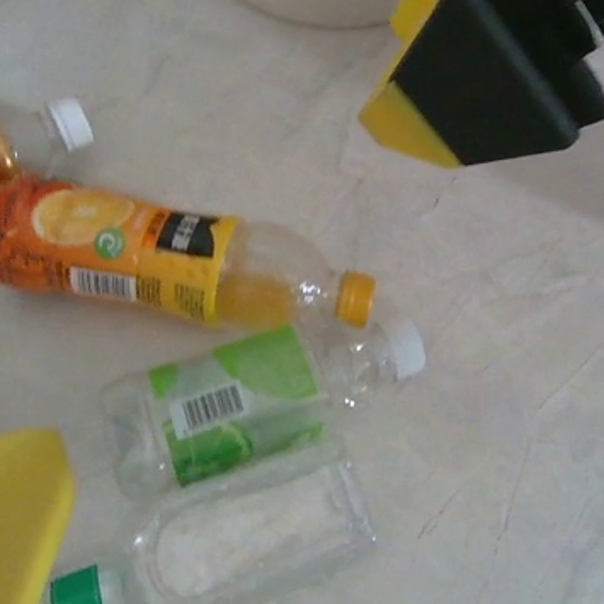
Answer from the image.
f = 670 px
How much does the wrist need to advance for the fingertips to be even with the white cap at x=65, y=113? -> 0.310 meters more.
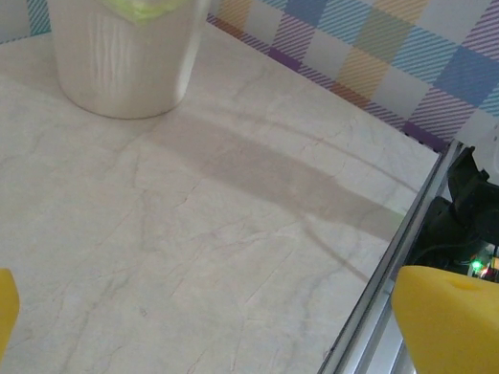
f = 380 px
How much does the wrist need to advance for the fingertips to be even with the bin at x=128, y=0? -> 0.406 meters more.
